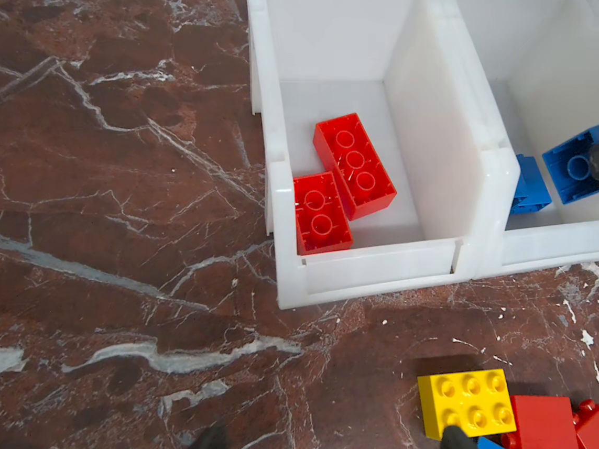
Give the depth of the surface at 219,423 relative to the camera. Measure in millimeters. About 193 millimeters from the camera.
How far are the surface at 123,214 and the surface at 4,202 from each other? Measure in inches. Roughly 2.6 inches in a straight line.
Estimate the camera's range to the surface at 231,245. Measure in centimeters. That's 23.3 centimeters.
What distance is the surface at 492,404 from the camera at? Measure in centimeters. Close to 19.0 centimeters.
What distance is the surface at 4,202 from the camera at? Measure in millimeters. Somewhere near 230 millimeters.
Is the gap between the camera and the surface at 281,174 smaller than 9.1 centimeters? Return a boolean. false
